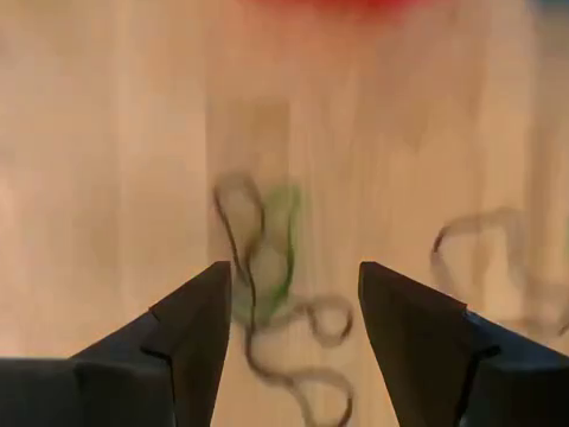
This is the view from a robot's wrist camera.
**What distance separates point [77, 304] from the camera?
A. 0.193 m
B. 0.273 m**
A.

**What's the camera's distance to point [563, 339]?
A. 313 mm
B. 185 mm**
A.

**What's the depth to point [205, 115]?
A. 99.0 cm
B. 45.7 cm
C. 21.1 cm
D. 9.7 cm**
C.

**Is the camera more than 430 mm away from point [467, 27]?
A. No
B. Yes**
A.

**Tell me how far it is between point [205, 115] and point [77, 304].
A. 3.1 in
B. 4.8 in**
B.

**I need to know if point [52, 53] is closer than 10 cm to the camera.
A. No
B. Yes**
A.

